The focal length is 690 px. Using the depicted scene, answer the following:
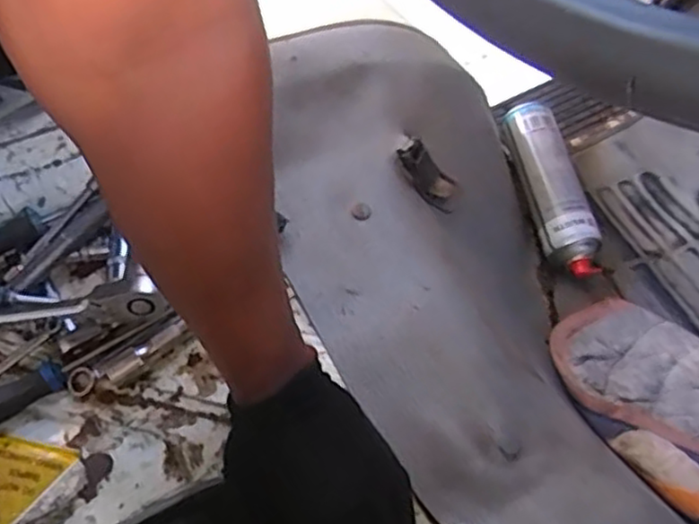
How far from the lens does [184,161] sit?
296 millimetres

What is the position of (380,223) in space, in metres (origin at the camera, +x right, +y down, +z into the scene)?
(0.026, -0.032, 0.574)

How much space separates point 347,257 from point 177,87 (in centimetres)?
30.0

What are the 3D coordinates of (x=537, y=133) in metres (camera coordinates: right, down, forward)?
(0.223, -0.152, 0.809)

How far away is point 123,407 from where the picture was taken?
19.84 inches

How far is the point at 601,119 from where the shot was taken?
3.017ft

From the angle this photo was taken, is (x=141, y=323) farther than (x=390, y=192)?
No

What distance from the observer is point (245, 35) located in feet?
0.900

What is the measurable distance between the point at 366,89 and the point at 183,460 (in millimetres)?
349

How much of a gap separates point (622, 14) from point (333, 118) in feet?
1.641

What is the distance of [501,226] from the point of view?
0.748 metres

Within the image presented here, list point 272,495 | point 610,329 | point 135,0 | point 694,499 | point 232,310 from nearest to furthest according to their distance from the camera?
point 135,0 < point 232,310 < point 272,495 < point 694,499 < point 610,329

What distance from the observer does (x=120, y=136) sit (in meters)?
0.287

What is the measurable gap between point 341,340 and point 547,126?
0.435 meters

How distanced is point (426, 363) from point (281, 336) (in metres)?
0.133

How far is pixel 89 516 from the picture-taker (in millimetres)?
467

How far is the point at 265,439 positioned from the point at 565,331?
0.419 meters

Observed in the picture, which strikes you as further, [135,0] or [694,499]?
[694,499]

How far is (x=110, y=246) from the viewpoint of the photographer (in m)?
0.555

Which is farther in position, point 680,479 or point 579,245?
point 579,245

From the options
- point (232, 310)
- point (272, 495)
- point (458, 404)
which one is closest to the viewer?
point (232, 310)

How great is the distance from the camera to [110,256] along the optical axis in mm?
553

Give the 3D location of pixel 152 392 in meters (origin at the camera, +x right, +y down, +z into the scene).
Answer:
(-0.141, 0.094, 0.509)
